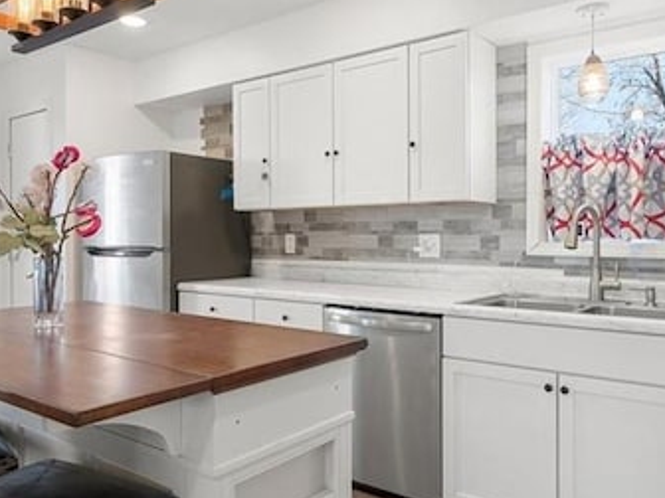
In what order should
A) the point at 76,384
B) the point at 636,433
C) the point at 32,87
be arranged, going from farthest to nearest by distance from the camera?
the point at 32,87 → the point at 636,433 → the point at 76,384

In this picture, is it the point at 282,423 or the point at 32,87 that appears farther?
the point at 32,87

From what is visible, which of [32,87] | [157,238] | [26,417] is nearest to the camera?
[26,417]

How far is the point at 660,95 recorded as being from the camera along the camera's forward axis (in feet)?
8.98

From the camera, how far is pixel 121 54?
4339 mm

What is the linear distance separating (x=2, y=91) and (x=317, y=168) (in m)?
2.72

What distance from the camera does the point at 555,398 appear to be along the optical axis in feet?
7.50

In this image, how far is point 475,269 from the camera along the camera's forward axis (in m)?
3.18

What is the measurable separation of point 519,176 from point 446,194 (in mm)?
401

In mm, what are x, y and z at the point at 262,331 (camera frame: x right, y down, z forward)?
(-206, 244, 1870)

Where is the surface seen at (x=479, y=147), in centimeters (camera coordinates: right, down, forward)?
(69, -47, 295)

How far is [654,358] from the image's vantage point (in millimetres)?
2072

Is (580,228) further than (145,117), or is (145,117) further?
(145,117)

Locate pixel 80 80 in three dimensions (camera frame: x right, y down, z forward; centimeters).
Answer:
(-164, -110, 419)

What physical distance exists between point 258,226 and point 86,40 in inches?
62.8

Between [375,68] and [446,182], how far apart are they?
72 centimetres

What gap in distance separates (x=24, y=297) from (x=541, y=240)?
3587mm

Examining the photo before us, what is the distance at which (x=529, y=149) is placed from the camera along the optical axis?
3003 mm

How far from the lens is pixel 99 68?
14.1 ft

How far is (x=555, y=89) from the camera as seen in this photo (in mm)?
3006

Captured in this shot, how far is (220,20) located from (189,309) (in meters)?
1.66

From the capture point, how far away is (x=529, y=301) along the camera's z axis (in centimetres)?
287
